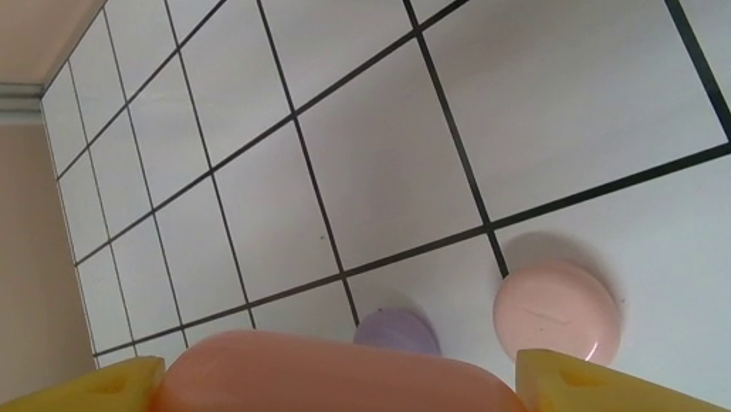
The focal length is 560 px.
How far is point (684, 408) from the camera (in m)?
0.070
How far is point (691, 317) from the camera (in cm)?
19.9
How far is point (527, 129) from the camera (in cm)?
23.7
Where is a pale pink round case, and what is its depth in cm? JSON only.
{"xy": [557, 311], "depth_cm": 21.3}
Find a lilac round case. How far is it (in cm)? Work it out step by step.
Pixel: (396, 333)
Edge pixels: (361, 322), (434, 333)
Apparent span = √((434 − 361)² + (333 − 322)²) = 74 px
Actual span ≈ 3.7 cm
Distance from the camera = focal length × actual span ÷ apparent span = 560 × 3.7 ÷ 74 = 28.0 cm
